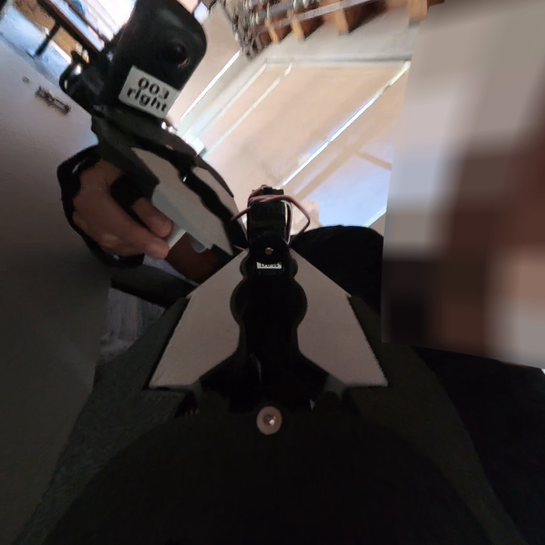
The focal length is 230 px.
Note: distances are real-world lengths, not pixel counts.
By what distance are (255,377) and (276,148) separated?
3215mm

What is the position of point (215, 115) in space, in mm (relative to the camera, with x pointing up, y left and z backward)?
(3357, 1220, -4903)

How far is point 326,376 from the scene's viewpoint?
0.215ft

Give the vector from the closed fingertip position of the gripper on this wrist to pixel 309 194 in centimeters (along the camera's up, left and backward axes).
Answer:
(81.2, -38.7, -225.5)

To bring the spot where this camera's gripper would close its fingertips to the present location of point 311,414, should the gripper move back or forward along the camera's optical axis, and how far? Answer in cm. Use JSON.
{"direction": "back", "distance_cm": 9.9}

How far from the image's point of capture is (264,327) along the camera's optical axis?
0.758 feet

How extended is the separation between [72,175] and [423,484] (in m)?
0.27

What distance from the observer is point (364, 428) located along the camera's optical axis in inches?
1.98

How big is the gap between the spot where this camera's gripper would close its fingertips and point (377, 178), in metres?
2.24

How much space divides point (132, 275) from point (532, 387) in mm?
506

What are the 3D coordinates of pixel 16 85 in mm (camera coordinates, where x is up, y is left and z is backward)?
(285, 389, -347)

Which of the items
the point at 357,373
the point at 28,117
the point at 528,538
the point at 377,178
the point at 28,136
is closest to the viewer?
the point at 357,373

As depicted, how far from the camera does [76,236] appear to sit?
0.777 ft

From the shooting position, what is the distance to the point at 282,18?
390.9 centimetres

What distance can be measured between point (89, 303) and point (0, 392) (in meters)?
0.09

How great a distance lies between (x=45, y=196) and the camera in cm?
24.1

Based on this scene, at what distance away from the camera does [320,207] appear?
7.439 ft

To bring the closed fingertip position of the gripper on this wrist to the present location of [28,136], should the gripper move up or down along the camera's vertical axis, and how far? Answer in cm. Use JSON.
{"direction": "up", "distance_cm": 15.6}

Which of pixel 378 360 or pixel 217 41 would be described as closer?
pixel 378 360

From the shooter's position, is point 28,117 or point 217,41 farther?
point 217,41

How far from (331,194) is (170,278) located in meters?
2.09

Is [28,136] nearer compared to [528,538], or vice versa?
[528,538]

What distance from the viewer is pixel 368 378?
0.06 m

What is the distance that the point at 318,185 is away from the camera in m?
2.38

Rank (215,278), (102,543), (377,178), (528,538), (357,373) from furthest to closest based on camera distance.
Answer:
(377,178)
(528,538)
(215,278)
(357,373)
(102,543)

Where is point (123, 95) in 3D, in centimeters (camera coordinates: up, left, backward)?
(13.7, 11.6, -17.7)
